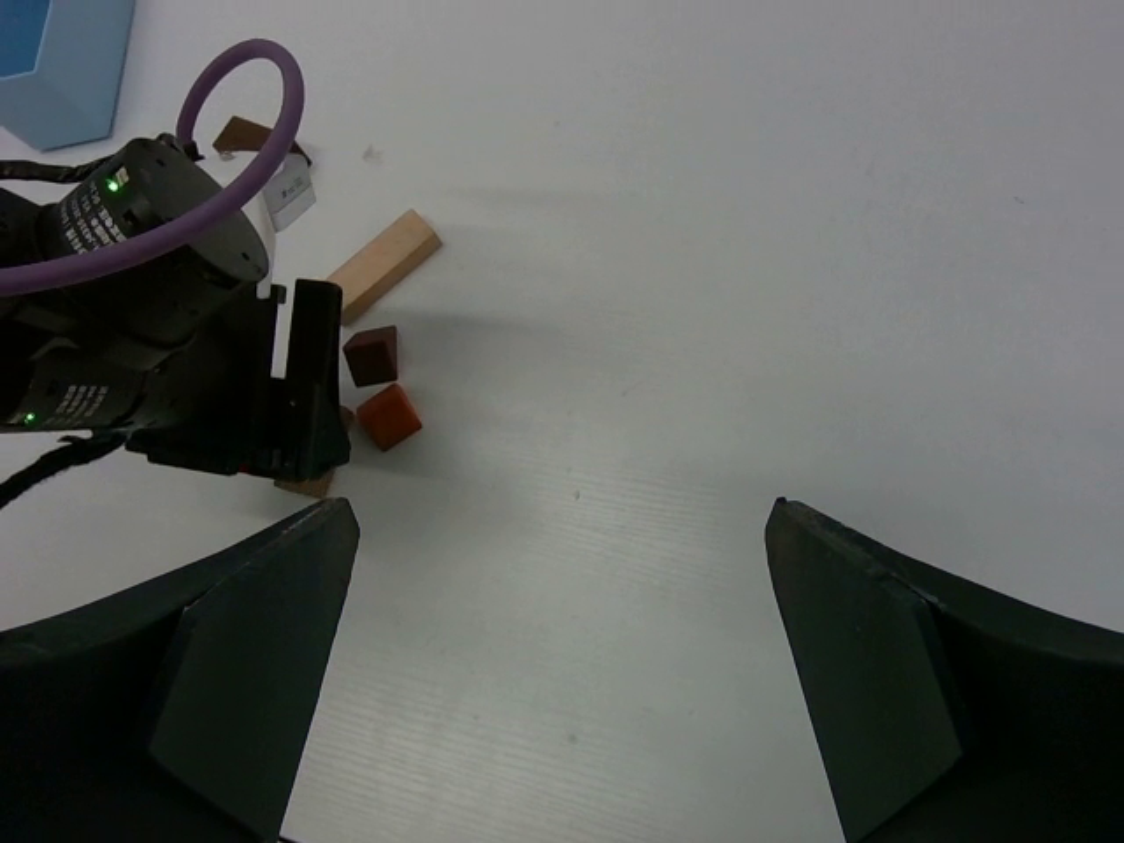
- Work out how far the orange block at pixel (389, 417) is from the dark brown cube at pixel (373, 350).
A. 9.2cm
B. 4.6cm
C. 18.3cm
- B
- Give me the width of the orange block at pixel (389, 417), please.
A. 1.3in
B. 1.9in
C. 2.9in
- A
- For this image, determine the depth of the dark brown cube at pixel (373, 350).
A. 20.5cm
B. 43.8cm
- B
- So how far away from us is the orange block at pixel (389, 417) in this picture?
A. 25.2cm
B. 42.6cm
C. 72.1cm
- B
